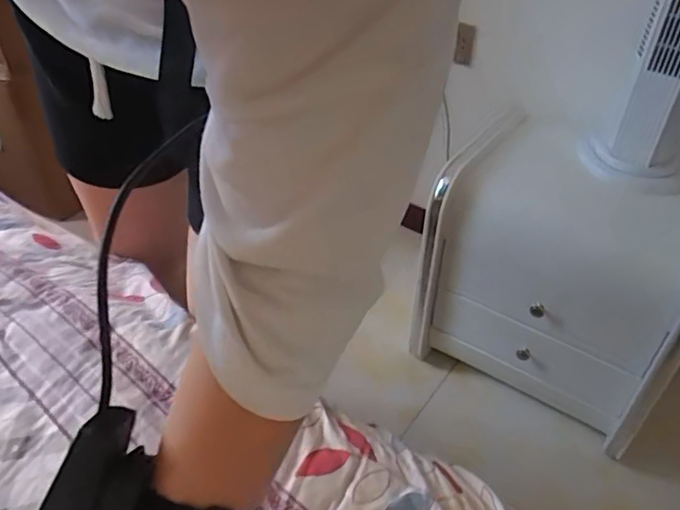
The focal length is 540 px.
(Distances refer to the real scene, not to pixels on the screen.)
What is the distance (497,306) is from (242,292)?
798 millimetres

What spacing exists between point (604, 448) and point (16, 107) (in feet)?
5.01

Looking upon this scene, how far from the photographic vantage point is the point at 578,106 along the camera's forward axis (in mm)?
1002

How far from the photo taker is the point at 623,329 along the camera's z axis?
852 mm

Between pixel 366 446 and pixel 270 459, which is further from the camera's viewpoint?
pixel 366 446

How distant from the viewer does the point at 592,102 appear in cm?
97.2

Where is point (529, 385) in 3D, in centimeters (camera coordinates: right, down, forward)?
(37.1, 25.5, 103.2)

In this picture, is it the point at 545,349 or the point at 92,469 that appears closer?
the point at 92,469

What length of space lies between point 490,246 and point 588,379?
295mm

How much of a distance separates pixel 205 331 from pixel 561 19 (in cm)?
101.4

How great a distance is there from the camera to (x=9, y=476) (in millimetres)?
449

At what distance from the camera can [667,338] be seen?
81.2 centimetres

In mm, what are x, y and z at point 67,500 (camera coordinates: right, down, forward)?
(-128, 115, 266)

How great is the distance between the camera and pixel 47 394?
504 millimetres

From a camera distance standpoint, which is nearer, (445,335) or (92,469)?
(92,469)

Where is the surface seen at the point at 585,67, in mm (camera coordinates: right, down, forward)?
(459, -349, 975)

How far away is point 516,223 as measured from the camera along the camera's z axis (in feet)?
3.28

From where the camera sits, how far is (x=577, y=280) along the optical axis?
907mm

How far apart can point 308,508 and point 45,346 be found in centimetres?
29.7

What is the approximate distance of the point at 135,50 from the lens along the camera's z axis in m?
0.48

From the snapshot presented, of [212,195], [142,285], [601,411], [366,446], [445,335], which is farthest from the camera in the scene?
[445,335]

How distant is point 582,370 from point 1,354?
84.4cm

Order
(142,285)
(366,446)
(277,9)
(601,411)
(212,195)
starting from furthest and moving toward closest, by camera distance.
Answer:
(601,411), (142,285), (366,446), (212,195), (277,9)
